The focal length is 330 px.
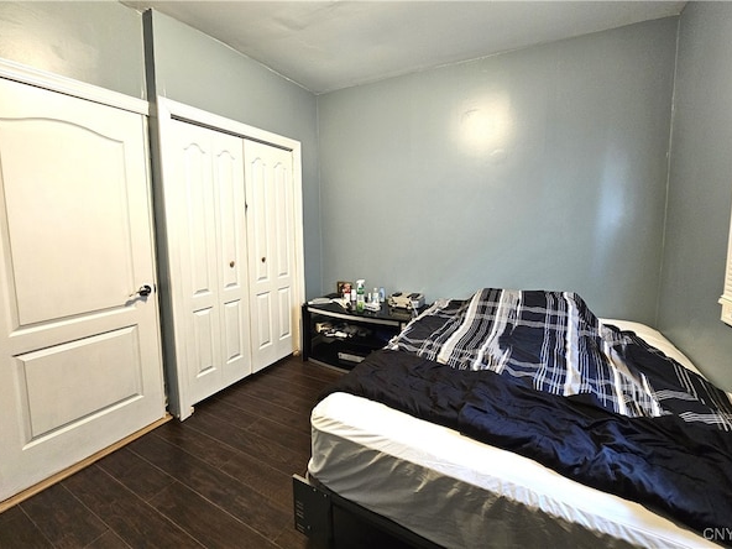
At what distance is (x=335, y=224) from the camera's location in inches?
134

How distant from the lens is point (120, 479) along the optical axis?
1693 millimetres

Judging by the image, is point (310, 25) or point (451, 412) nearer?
point (451, 412)

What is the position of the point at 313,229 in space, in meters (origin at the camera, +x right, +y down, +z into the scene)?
(-0.55, -0.47, 3.43)

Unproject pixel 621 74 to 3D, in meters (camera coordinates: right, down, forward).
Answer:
(1.71, -1.34, 2.27)

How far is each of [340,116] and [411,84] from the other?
74 cm

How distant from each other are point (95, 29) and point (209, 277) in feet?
5.00

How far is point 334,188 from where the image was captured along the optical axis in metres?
3.37

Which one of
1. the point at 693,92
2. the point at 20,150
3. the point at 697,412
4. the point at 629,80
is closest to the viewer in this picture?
the point at 697,412

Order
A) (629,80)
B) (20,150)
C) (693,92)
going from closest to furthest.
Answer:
(20,150) → (693,92) → (629,80)

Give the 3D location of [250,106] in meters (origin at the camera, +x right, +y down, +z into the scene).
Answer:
(-0.92, -1.33, 2.61)

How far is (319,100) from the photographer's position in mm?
3348

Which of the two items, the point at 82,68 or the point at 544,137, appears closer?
the point at 82,68

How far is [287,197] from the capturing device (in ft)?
10.0

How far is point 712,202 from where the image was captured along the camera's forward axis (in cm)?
163

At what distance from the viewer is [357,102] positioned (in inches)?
124

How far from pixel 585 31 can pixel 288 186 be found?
8.15 ft

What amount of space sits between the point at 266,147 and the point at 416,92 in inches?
53.9

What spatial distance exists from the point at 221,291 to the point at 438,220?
187 centimetres

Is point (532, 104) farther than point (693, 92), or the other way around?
point (532, 104)

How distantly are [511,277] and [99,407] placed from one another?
2.91 m

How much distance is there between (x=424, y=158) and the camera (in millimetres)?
2901

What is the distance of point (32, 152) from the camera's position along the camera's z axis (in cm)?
155
